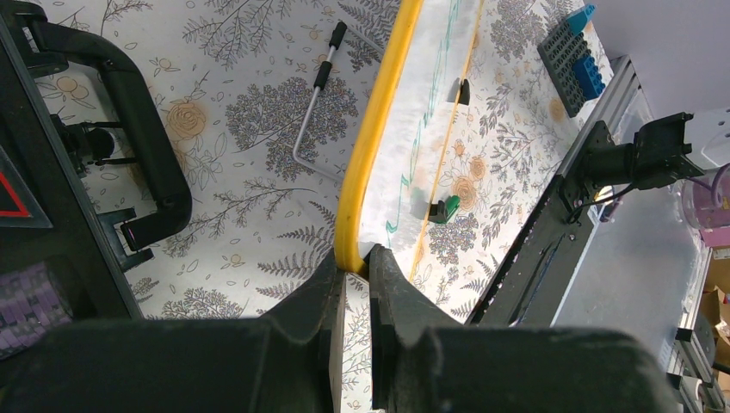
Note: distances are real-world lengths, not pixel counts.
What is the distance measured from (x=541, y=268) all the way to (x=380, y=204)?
1.497 feet

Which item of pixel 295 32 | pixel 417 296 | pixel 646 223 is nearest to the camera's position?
pixel 417 296

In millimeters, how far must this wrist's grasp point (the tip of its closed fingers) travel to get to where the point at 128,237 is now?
158

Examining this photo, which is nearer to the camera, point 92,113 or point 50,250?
point 50,250

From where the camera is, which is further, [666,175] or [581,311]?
[581,311]

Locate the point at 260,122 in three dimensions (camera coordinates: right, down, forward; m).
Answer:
(-0.091, -0.075, 0.316)

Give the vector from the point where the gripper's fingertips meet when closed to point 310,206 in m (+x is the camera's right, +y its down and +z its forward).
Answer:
(-0.049, -0.023, 0.187)

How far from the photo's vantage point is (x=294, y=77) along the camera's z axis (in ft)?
1.104

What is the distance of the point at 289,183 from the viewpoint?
12.87 inches

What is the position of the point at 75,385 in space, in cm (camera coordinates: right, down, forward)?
(-2.4, 1.5, 3.0)

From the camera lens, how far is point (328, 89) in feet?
1.163

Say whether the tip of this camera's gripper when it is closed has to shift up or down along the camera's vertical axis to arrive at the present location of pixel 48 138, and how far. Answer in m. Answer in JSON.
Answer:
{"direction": "up", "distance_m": 0.057}

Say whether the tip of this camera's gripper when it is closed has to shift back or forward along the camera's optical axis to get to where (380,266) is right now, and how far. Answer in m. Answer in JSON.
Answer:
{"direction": "back", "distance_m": 0.033}

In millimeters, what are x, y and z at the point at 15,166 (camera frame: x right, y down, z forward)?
(-182, -23, 190)

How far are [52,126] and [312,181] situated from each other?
18.7cm

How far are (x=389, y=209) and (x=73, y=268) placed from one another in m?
0.176

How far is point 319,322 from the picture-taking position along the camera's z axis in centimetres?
7.5

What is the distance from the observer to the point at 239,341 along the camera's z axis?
0.034 meters

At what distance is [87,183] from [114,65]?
0.264 ft

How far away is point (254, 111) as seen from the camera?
31.4 cm

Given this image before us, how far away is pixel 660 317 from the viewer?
742 mm

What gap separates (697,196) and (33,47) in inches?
44.11

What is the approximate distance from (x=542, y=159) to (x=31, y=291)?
0.577 m

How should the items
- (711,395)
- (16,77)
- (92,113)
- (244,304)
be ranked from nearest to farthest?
(16,77) → (92,113) → (244,304) → (711,395)

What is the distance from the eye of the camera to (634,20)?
701 millimetres

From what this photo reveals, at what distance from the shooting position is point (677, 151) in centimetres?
47.6
